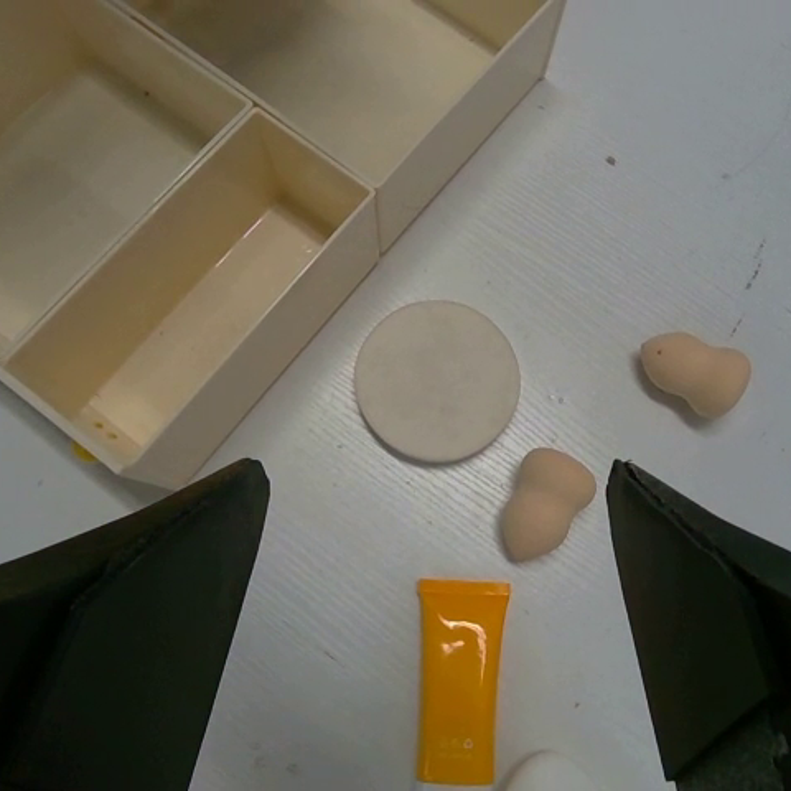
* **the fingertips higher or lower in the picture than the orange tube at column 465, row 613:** higher
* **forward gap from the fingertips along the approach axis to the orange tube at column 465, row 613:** 0.039 metres
